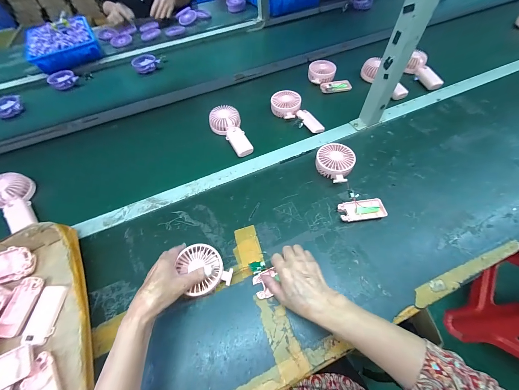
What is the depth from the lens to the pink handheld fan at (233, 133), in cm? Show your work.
Opposite edges: (218, 105), (240, 157)
Real size parallel to the image plane ≈ 15.5 cm
Size in pixels = sqrt((240 - 218)^2 + (157 - 105)^2) = 56 px
Focal length ≈ 220 px
Distance from the camera = focal length * real size / size in pixels = 220 * 15.5 / 56 = 60.9 cm
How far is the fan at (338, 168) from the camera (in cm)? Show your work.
Opposite edges: (329, 143), (366, 220)
Real size parallel to the image plane ≈ 19.4 cm
Size in pixels = sqrt((366 - 329)^2 + (220 - 143)^2) = 85 px
Distance from the camera = focal length * real size / size in pixels = 220 * 19.4 / 85 = 50.2 cm
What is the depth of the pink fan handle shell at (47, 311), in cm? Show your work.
Opposite edges: (60, 285), (32, 345)
Real size parallel to the image plane ≈ 11.5 cm
Size in pixels = sqrt((60 - 32)^2 + (345 - 285)^2) = 66 px
Distance from the camera = focal length * real size / size in pixels = 220 * 11.5 / 66 = 38.3 cm
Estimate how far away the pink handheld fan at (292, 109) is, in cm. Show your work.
Opposite edges: (270, 102), (324, 127)
Real size parallel to the image plane ≈ 17.2 cm
Size in pixels = sqrt((324 - 270)^2 + (127 - 102)^2) = 60 px
Distance from the camera = focal length * real size / size in pixels = 220 * 17.2 / 60 = 63.1 cm
